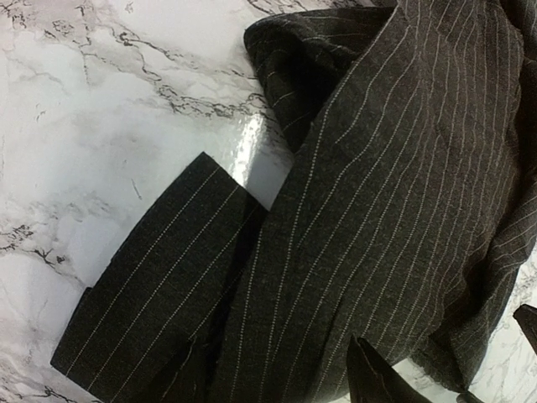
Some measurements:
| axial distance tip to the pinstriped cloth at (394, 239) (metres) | 0.048 |
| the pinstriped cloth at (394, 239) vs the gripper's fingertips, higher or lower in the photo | higher |
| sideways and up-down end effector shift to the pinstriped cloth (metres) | 0.058 to the right, 0.019 up |
